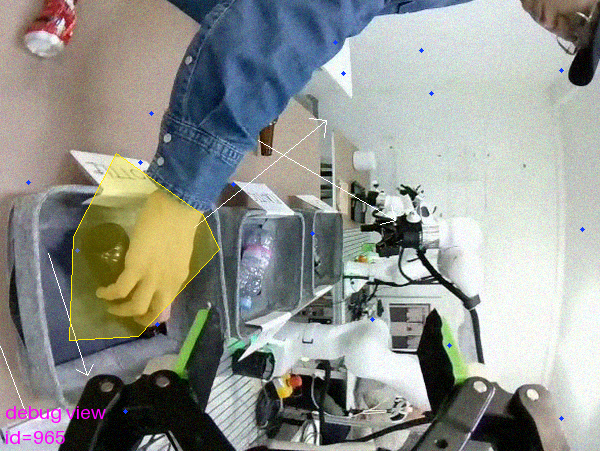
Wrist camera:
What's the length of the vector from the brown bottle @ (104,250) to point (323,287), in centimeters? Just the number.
72.9
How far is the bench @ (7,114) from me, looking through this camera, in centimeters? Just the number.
29.7
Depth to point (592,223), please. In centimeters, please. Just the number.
254.6
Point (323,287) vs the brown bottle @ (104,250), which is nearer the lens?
brown bottle @ (104,250)
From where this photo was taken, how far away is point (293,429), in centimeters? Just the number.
124.6
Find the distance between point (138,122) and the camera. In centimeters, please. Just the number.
49.1
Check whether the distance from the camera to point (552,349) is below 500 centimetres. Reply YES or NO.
YES.
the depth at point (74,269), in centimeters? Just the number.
38.5
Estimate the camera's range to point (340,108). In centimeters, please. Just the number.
417.0
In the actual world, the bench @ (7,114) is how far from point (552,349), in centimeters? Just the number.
430.3
